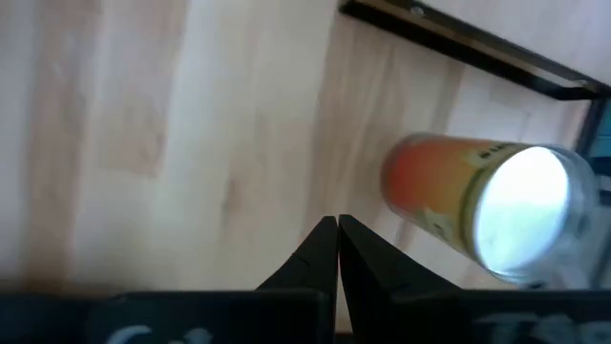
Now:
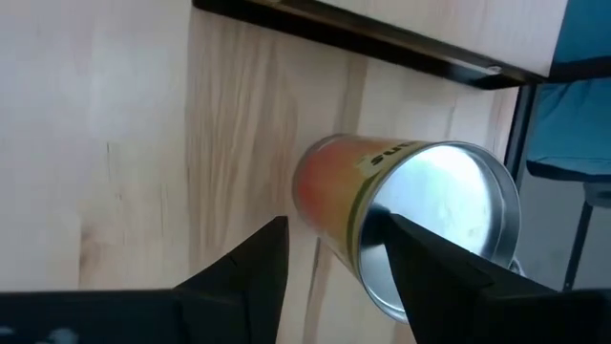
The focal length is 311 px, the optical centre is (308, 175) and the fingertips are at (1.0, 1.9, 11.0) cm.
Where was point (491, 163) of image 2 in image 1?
[578, 164]
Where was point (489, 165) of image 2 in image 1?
[575, 165]
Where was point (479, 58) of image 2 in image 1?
[569, 72]
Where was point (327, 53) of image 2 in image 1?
[433, 59]
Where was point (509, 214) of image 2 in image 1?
[587, 206]
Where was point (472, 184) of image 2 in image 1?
[556, 179]
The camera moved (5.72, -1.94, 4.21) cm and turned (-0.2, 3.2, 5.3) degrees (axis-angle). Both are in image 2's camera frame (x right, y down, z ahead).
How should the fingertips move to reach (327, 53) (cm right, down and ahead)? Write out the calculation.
Match in image 1: (433, 59)
Lens distortion: small
Corrected for the turn = (433, 59) rotated by (0.2, -3.2, -5.3) degrees = (402, 50)
Shift in x = 402 − 327 = 75 px
Pixels from centre = 402 − 308 = 94 px
Depth = (focal length × move right − pixels from centre × move ahead) ÷ shift = (311 × 5.72 − 94 × 4.21) ÷ 75 = (1778.92 − 395.74) ÷ 75 = 1383.18 ÷ 75 = 18.4 cm
Right of the camera = (x − centre x) × depth ÷ focal length = (327 − 308) × 18.4 ÷ 311 = 1.1 cm
Down from the camera = (y − centre y) × depth ÷ focal length = (53 − 175) × 18.4 ÷ 311 = -7.2 cm
From the fingertips = (right, down, depth) − fingertips = (1.1, -7.2, 18.4) − (1.0, 1.9, 11.0) = (0.1, -9.1, 7.4) cm
If I closed now, would that point be between the fingertips? no
